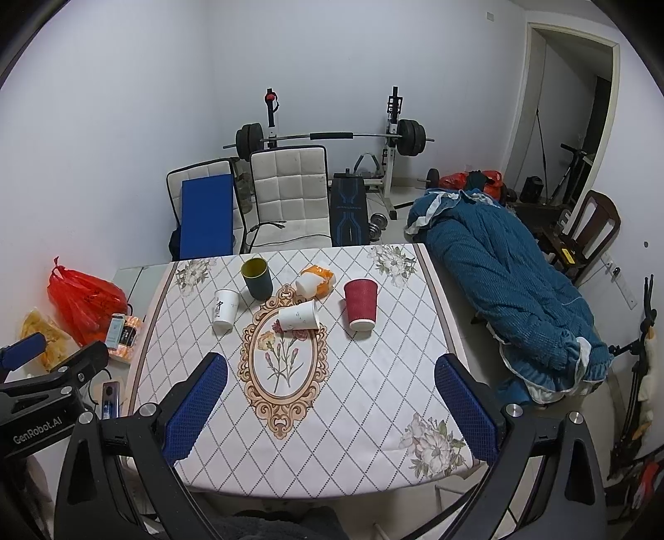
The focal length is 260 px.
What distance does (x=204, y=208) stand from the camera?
1194mm

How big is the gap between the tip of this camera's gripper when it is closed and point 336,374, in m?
0.470

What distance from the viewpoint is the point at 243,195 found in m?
2.233

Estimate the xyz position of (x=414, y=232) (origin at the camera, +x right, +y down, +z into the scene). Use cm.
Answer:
(64.4, -37.3, 184.3)

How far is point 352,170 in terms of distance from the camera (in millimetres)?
2350

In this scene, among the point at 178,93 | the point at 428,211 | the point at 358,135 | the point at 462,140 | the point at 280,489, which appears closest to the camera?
the point at 280,489

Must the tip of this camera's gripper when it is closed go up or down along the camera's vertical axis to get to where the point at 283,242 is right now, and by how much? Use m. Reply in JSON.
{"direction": "up", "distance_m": 0.246}

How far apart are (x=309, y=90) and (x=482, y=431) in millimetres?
2342

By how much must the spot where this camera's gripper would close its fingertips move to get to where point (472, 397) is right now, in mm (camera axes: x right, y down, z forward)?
(51, 6, -53)

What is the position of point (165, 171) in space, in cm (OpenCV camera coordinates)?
(-93.9, -62.9, 113.7)

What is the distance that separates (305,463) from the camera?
42.8 cm

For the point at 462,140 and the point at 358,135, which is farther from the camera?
the point at 462,140

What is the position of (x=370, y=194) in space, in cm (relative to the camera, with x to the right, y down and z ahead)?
(40.4, -87.8, 243.1)

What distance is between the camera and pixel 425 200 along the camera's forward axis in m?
1.755

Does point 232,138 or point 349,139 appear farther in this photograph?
point 349,139

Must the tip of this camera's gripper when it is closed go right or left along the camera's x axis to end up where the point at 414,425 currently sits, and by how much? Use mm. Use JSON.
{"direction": "right", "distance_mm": 184}

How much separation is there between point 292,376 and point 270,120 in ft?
6.467

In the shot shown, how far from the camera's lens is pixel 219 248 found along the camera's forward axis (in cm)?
120.7

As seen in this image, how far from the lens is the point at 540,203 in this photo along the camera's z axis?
97.26 inches

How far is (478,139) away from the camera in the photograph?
2.068 metres

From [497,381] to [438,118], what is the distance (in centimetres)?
228.1

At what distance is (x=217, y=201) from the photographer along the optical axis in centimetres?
120.0

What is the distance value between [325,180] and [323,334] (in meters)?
0.955

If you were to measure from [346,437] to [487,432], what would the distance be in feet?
1.612

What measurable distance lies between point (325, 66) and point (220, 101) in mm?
940

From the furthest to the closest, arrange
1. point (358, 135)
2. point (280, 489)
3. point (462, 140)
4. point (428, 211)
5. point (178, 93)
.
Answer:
point (462, 140)
point (358, 135)
point (428, 211)
point (178, 93)
point (280, 489)
